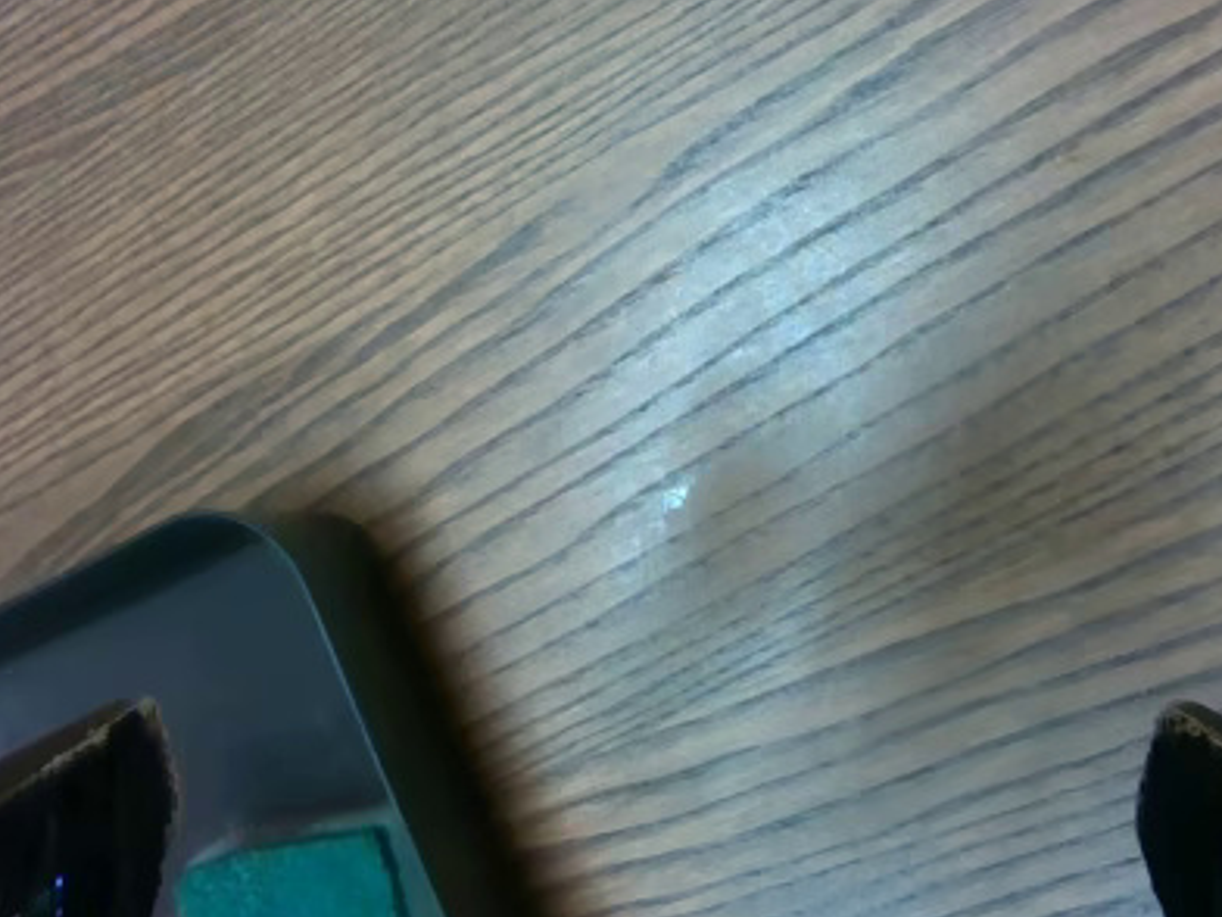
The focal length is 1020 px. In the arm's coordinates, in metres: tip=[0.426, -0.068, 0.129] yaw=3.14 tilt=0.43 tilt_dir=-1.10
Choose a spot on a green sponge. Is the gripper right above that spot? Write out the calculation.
Green sponge: at (297, 896)
Spot straight below the gripper: (778, 515)
Offset right in the image ≈ -0.115 m
Offset up in the image ≈ -0.097 m
Image right, in the arm's axes = (cos(yaw), sin(yaw)) = (cos(3.14), sin(3.14)) = (-1.000, 0.002)
Image up, in the arm's axes = (-sin(yaw), cos(yaw)) = (-0.002, -1.000)
Move = offset right · image right + offset up · image up = -0.115 · (-1.000, 0.002) + (-0.097) · (-0.002, -1.000) = (0.115, 0.097) m
Target = tip + move = (0.426, -0.068) + (0.115, 0.097) = (0.541, 0.029) m
Distance to move = √(0.115² + 0.097²) = 0.150 m
Lined up (within 0.02 m)? 0.150 ≥ 0.02, so no
